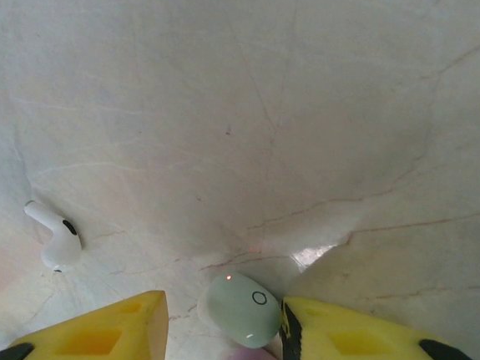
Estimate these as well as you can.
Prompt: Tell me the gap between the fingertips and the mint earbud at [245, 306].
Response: Roughly 10 millimeters.

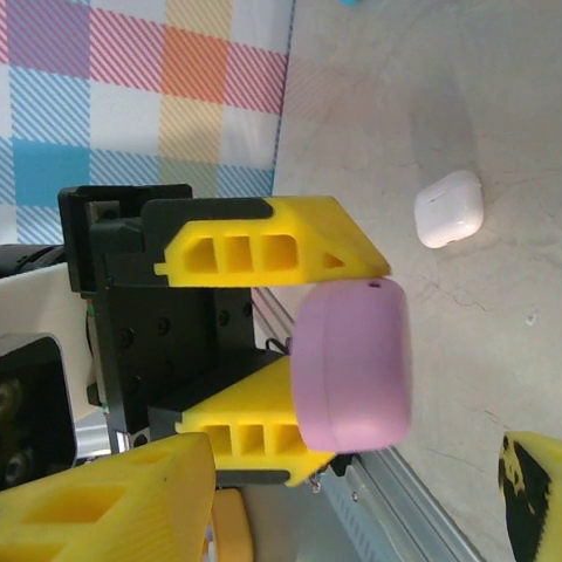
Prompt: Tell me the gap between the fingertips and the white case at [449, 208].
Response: Roughly 237 millimeters.

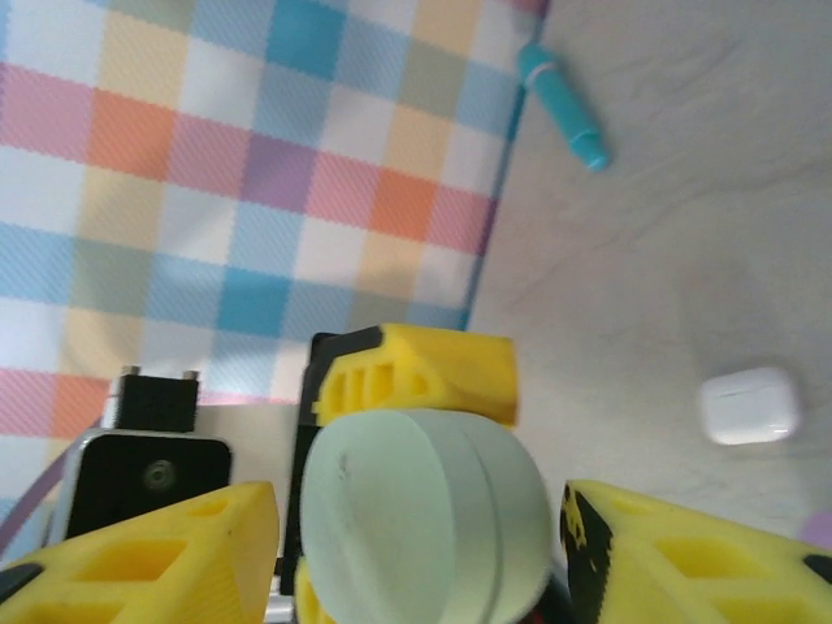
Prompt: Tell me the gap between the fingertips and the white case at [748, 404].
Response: Roughly 303 millimeters.

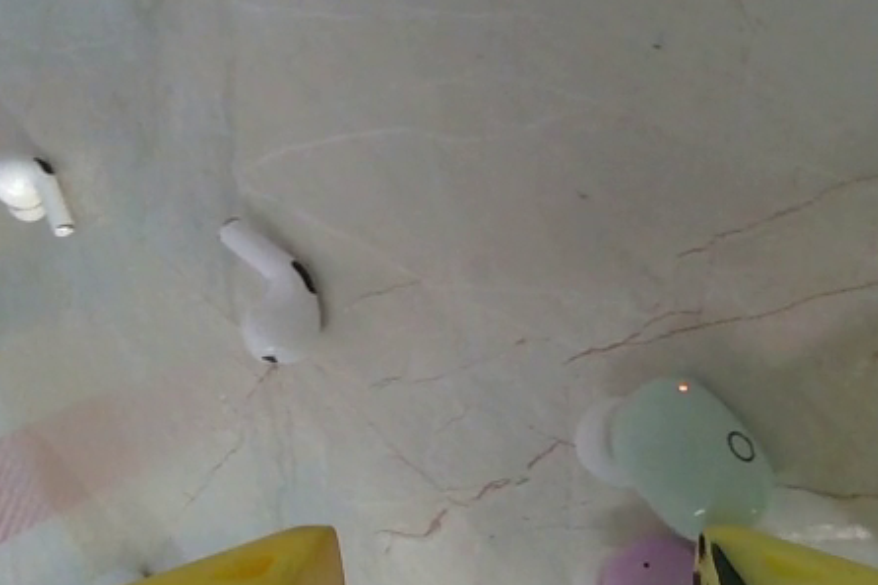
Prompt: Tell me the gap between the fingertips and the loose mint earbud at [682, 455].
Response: Roughly 25 millimeters.

